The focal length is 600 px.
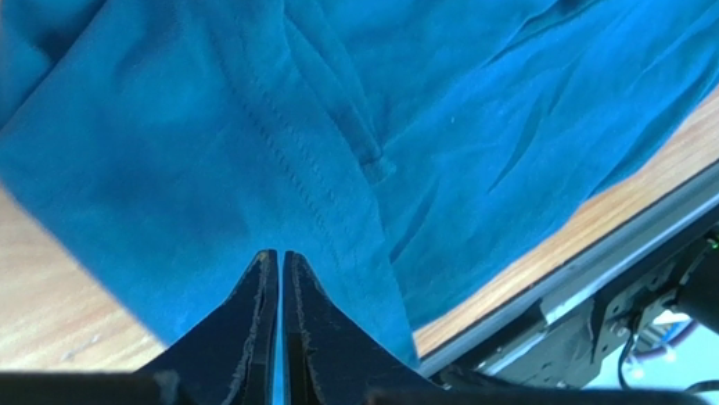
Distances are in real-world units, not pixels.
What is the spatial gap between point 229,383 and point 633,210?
356 mm

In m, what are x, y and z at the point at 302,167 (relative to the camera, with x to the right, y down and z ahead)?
(-0.017, -0.010, 0.174)

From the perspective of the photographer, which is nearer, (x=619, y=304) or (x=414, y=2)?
(x=414, y=2)

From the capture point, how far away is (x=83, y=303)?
0.170 meters

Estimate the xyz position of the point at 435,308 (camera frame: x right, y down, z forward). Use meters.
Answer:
(0.032, 0.047, 0.270)

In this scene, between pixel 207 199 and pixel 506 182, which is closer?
pixel 207 199

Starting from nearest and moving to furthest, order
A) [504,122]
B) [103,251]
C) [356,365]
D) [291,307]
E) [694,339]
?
1. [356,365]
2. [291,307]
3. [103,251]
4. [504,122]
5. [694,339]

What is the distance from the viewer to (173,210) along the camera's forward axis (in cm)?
16.2

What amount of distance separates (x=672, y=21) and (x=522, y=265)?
0.133m

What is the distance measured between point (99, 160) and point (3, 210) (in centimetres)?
2.8

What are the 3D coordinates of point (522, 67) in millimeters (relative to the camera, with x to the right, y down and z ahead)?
(58, -49, 225)

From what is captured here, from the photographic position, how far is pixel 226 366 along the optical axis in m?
0.077

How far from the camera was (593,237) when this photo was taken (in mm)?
366

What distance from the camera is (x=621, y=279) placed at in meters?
0.409

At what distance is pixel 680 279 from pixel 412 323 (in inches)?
10.19

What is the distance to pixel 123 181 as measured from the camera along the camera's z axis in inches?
5.94

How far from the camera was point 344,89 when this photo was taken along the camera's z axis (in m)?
0.177

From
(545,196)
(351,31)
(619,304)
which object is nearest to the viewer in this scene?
(351,31)

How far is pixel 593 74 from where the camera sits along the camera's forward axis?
25.5 centimetres

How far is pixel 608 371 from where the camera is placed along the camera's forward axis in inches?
19.10

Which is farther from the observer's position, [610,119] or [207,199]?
[610,119]

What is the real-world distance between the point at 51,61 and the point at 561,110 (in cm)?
19.6

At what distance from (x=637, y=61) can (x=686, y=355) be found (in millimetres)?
367
